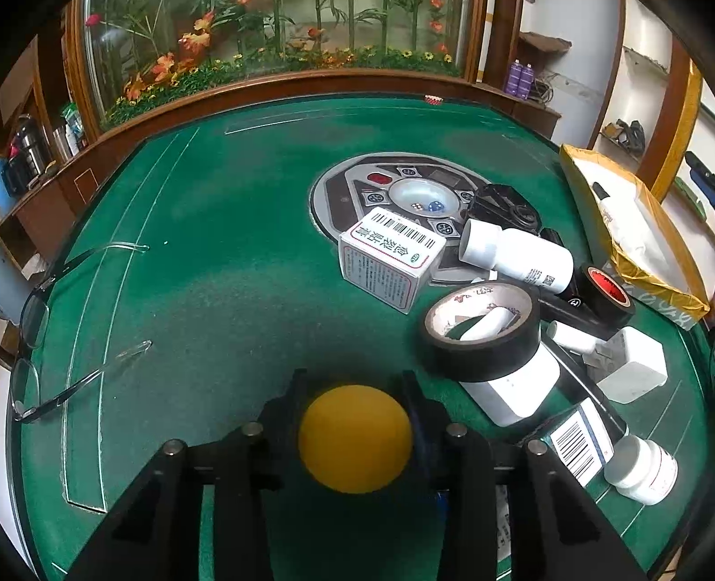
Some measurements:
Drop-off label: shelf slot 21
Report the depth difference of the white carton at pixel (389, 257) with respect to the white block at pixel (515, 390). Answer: ~1.3 inches
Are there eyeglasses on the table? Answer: Yes, a pair of eyeglasses is on the table.
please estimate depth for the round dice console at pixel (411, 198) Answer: ~9.0 inches
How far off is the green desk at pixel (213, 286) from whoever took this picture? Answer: ~6.5 inches
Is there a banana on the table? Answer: No, there is no banana on the table.
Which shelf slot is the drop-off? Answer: Slot 21
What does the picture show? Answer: A gripper is at a yellow ball over a green table holding eyeglasses, rolls of tape, white bottles and small boxes.
